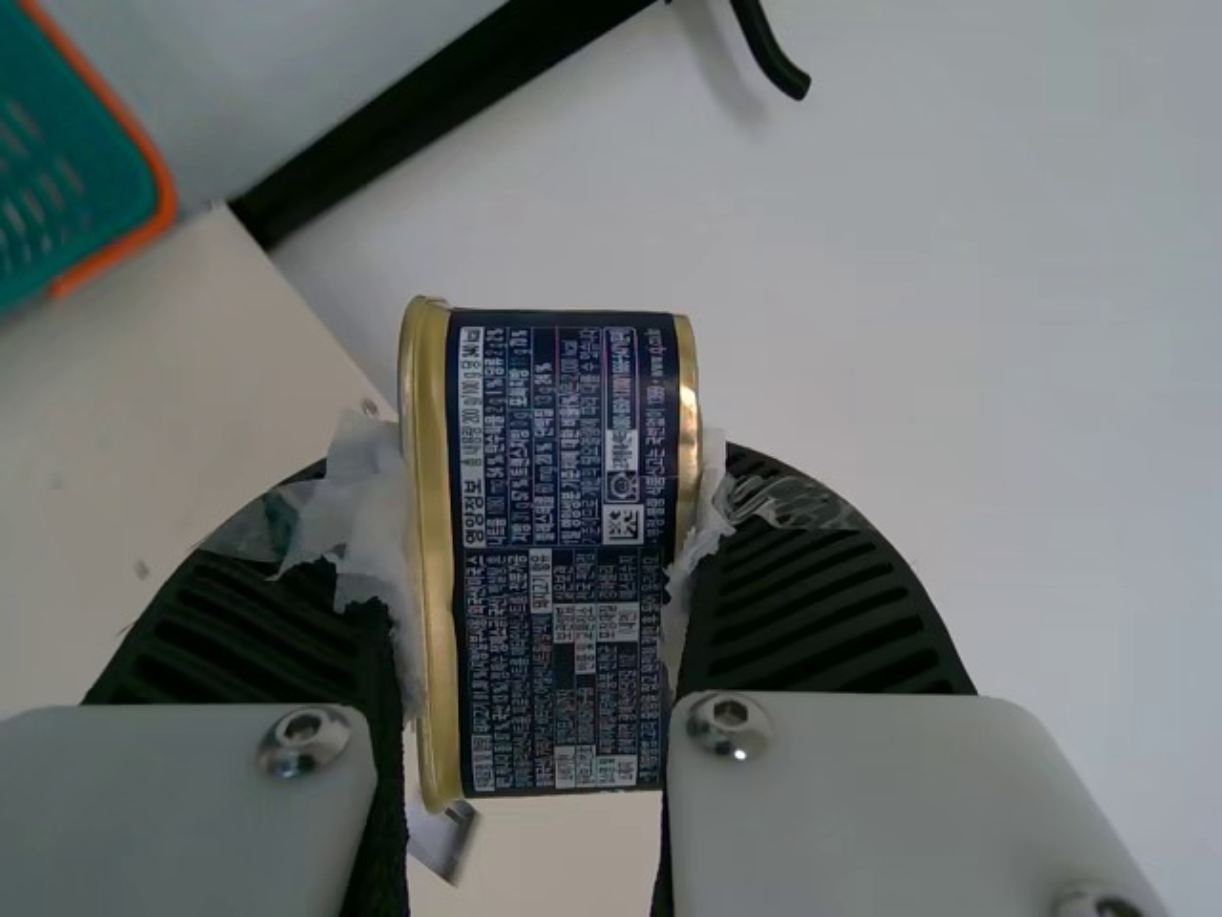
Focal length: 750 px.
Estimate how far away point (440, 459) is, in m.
0.109
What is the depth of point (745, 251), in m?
0.525
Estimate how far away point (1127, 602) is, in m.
0.606
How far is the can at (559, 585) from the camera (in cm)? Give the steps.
Actual size: about 7.7 cm
Opposite edges: (545, 311), (570, 792)
Size in pixels = sqrt((570 - 545)^2 + (792 - 311)^2) = 482 px
Depth = focal length * actual size / size in pixels = 750 * 7.7 / 482 = 12.0 cm
